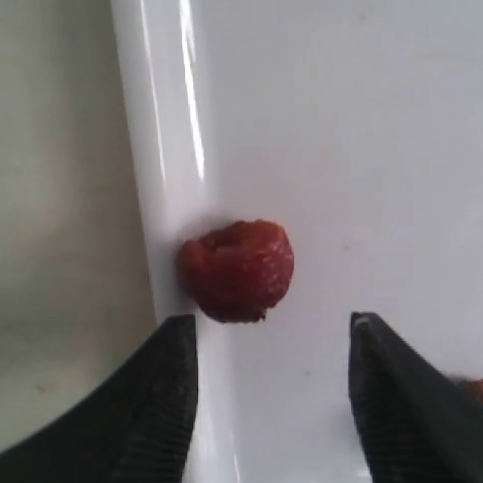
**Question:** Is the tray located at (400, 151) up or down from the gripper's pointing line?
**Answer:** up

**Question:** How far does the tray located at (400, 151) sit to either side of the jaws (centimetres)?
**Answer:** 3.6 to the right

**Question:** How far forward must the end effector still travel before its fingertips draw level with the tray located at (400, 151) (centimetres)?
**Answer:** 3.6

